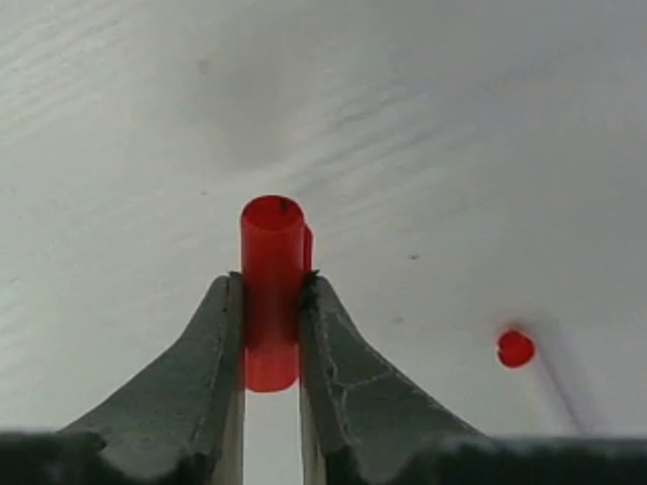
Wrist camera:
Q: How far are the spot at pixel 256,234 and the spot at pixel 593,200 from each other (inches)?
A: 3.6 inches
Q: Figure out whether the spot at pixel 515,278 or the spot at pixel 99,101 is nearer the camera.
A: the spot at pixel 99,101
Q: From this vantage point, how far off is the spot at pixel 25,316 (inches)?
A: 7.6 inches
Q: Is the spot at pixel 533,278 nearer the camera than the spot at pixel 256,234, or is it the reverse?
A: the spot at pixel 256,234
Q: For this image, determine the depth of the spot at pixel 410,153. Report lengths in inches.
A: 6.9 inches
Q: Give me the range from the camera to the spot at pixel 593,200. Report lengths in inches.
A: 7.3 inches
